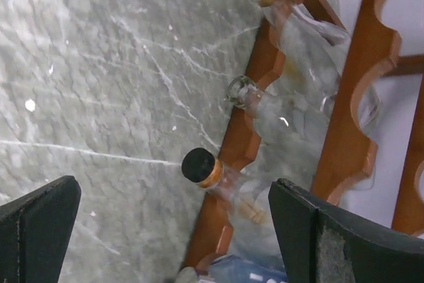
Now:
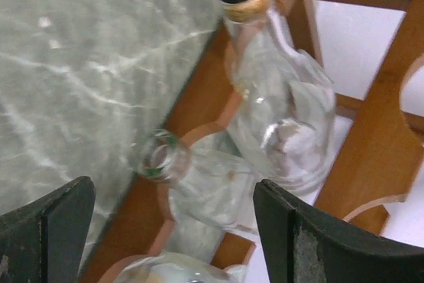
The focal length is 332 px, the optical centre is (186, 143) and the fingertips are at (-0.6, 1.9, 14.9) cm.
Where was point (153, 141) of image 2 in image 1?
[238, 82]
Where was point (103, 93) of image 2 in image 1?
[202, 65]
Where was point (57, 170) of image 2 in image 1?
[186, 109]
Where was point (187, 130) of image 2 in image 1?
[256, 82]
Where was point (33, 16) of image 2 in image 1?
[166, 24]
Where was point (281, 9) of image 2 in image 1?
[298, 0]
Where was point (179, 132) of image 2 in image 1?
[253, 79]
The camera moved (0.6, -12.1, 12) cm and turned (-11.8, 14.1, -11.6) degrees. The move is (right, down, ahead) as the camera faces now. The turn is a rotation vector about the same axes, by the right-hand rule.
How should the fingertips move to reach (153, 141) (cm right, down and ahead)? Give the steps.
Same point in image 1: (238, 82)
Lens distortion: small
Corrected for the turn = (238, 82) rotated by (11.8, -14.1, 11.6) degrees = (176, 13)
Disparity in y = 13 − 141 = -128 px
Pixels from centre = 13 − 143 = -130 px
Depth = (focal length × move down − pixels from centre × move ahead) / disparity = (332 × (-12.1) − (-130) × 12) / (-128) = (-4017.2 − (-1560)) / (-128) = -2457.2 / (-128) = 19.2 cm
Right of the camera = (x − centre x) × depth / focal length = (153 − 186) × 19.2 / 332 = -1.9 cm
Down from the camera = (y − centre y) × depth / focal length = (141 − 143) × 19.2 / 332 = -0.1 cm
From the fingertips = (right, down, depth) − fingertips = (-1.9, -0.1, 19.2) − (-0.6, 1.9, 14.9) = (-1.3, -2.0, 4.3) cm
Would closing now pinch that exact spot? no
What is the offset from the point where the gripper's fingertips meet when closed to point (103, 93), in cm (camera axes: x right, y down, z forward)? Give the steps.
Same point in image 1: (202, 65)
Lens distortion: small
Corrected for the turn = (202, 65) rotated by (11.8, -14.1, 11.6) degrees = (142, -17)
Disparity in y = -17 − 93 = -110 px
Pixels from centre = -17 − 143 = -160 px
Depth = (focal length × move down − pixels from centre × move ahead) / disparity = (332 × (-12.1) − (-160) × 12) / (-110) = (-4017.2 − (-1920)) / (-110) = -2097.2 / (-110) = 19.1 cm
Right of the camera = (x − centre x) × depth / focal length = (103 − 186) × 19.1 / 332 = -4.8 cm
Down from the camera = (y − centre y) × depth / focal length = (93 − 143) × 19.1 / 332 = -2.9 cm
From the fingertips = (right, down, depth) − fingertips = (-4.8, -2.9, 19.1) − (-0.6, 1.9, 14.9) = (-4.2, -4.8, 4.2) cm
Would closing now pinch that exact spot? no
